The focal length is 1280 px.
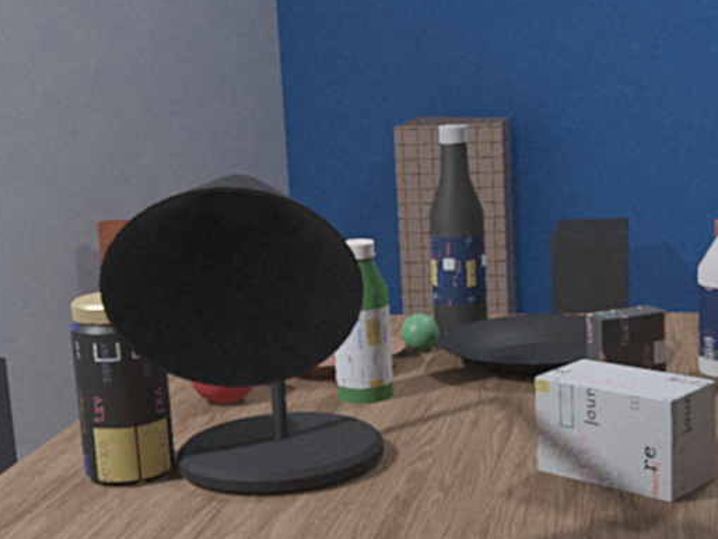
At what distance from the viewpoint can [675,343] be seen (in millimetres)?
1329

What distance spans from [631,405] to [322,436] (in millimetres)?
261

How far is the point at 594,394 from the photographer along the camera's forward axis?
0.92 m

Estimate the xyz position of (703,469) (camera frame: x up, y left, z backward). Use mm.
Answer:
(-145, -249, -916)

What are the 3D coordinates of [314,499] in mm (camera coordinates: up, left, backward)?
(-168, 33, -942)

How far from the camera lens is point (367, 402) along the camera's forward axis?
1177mm

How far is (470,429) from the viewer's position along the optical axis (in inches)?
42.66

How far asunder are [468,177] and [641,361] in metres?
0.35

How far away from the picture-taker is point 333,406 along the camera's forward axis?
117.5 centimetres

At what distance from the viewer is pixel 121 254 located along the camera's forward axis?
2.387 ft

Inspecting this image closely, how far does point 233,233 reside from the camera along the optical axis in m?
0.81

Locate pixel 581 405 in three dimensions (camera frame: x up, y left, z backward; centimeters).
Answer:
(-9.9, -16.2, -93.0)

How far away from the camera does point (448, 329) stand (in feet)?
4.41

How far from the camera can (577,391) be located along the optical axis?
931mm
